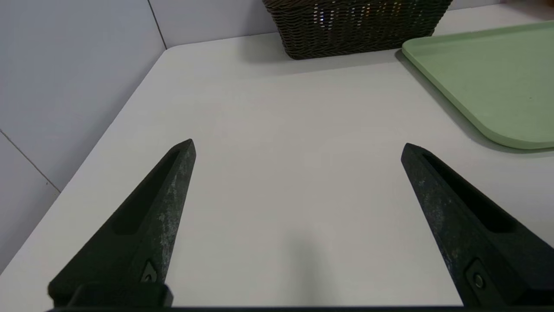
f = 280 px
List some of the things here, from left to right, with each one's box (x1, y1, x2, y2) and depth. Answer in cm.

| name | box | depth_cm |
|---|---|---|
| dark brown wicker basket | [263, 0, 452, 59] | 41.4 |
| green tray | [403, 21, 554, 149] | 34.1 |

